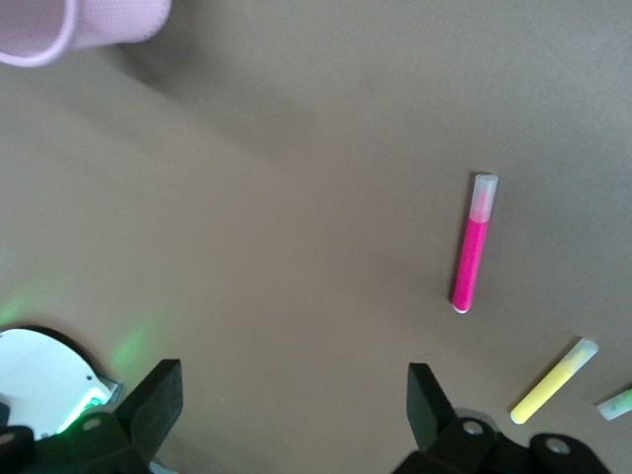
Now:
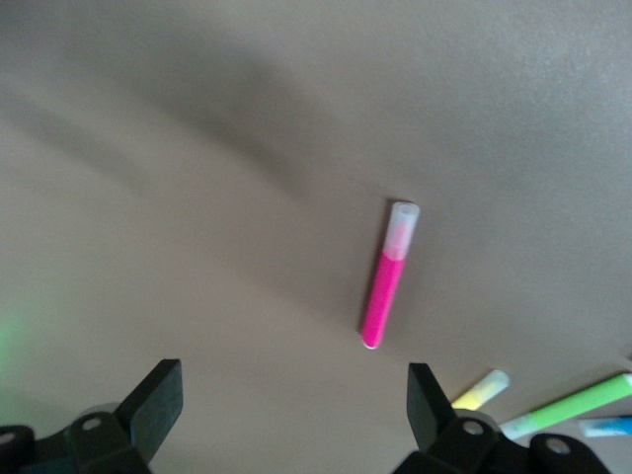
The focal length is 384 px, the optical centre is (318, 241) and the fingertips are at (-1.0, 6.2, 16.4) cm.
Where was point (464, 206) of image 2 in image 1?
[536, 174]
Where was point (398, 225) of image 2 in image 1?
[481, 192]
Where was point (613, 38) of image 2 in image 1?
out of view
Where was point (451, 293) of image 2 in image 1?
[533, 255]
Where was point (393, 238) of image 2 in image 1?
[477, 204]
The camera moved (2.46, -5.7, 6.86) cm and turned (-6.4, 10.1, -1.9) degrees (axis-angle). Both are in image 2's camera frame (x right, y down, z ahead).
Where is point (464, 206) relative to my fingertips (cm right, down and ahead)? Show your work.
Same point in image 1: (536, 174)
Lens distortion: small
With the camera's turn undone = (536, 174) rotated by (6.4, -10.1, 1.9) degrees = (460, 142)
Disparity in y = 142 - 206 = -64 px
Pixels from centre = 142 - 241 = -99 px
Depth = (focal length · move down - pixels from centre · move ahead) / disparity = (384 · (-5.7) - (-99) · 6.86) / (-64) = (-2188.8 - (-679.14)) / (-64) = -1509.66 / (-64) = 23.6 cm
Right of the camera = (x - centre x) · depth / focal length = (464 - 318) · 23.6 / 384 = 9.0 cm
Down from the camera = (y - centre y) · depth / focal length = (206 - 241) · 23.6 / 384 = -2.2 cm
From the fingertips = (right, down, depth) - fingertips = (9.0, -2.2, 23.6) - (-1.0, 6.2, 16.4) = (10.0, -8.4, 7.2) cm
Between the fingers? no
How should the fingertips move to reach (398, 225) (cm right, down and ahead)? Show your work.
Same point in image 1: (481, 192)
Lens distortion: small
With the camera's turn undone = (481, 192) rotated by (6.4, -10.1, 1.9) degrees = (410, 156)
Disparity in y = 156 - 225 = -69 px
Pixels from centre = 156 - 241 = -85 px
Depth = (focal length · move down - pixels from centre · move ahead) / disparity = (384 · (-5.7) - (-85) · 6.86) / (-69) = (-2188.8 - (-583.1)) / (-69) = -1605.7 / (-69) = 23.3 cm
Right of the camera = (x - centre x) · depth / focal length = (398 - 318) · 23.3 / 384 = 4.9 cm
Down from the camera = (y - centre y) · depth / focal length = (225 - 241) · 23.3 / 384 = -1.0 cm
From the fingertips = (right, down, depth) - fingertips = (4.9, -1.0, 23.3) - (-1.0, 6.2, 16.4) = (5.9, -7.2, 6.9) cm
Between the fingers? no
